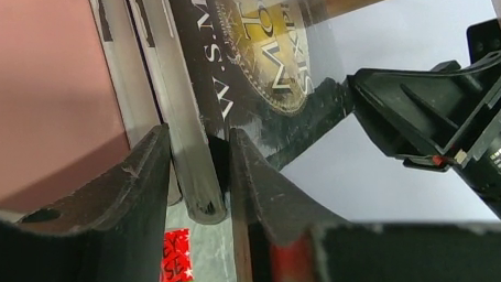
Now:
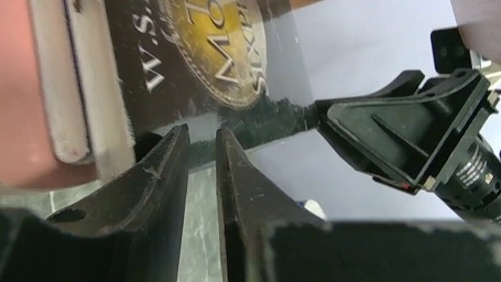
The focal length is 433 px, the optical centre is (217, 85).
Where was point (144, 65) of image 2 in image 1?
moved
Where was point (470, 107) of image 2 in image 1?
moved
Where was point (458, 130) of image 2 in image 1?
moved
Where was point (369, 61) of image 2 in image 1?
hidden
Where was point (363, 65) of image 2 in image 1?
hidden
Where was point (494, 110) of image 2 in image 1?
moved
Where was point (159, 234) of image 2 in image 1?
on the gripper
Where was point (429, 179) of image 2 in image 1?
moved
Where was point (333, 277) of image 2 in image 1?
on the gripper
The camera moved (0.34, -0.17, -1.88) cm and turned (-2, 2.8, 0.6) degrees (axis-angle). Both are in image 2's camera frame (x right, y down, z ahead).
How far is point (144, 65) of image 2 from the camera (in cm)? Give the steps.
In image 1: it moved, so can't triangulate
Depth ≈ 15.3 cm
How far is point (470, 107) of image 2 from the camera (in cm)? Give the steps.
In image 1: it moved, so can't triangulate
Depth ≈ 31.3 cm
